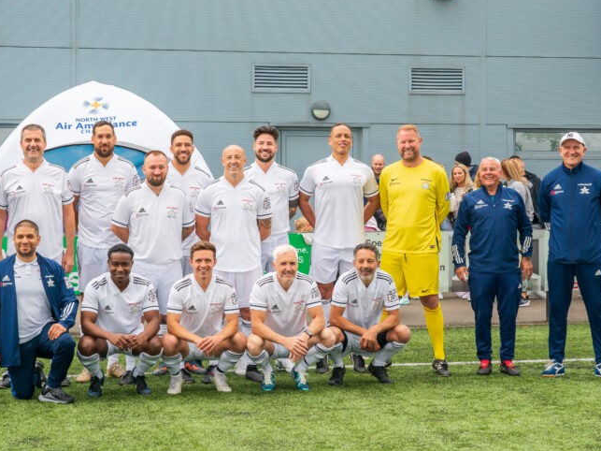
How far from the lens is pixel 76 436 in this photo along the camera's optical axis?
4.93 meters

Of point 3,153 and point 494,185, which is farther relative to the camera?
point 3,153

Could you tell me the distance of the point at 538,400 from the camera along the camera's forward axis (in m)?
5.94

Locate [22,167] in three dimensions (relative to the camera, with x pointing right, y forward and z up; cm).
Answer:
(-211, 668, 44)

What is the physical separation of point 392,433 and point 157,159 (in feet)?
9.36

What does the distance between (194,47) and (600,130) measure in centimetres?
699

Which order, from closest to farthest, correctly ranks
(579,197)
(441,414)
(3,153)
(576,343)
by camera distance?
(441,414), (579,197), (576,343), (3,153)

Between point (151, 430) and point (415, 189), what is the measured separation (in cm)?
289

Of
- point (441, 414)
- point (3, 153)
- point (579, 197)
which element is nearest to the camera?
point (441, 414)

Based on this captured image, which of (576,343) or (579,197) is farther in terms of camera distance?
(576,343)

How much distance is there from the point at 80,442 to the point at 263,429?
3.36ft

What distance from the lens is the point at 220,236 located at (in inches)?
267

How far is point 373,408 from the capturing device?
567cm

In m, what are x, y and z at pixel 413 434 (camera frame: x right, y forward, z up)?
(0.63, 5.01, -1.17)

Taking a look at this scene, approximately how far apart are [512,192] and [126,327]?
3138 millimetres

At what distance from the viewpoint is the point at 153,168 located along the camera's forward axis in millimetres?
6648

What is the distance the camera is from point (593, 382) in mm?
6545

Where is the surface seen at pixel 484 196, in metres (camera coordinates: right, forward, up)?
(1.43, 6.97, 0.23)

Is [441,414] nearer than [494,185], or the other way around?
[441,414]

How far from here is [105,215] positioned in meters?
7.01

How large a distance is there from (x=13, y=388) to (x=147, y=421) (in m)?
1.19

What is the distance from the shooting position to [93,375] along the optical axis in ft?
19.7

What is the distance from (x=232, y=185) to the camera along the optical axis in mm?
6857
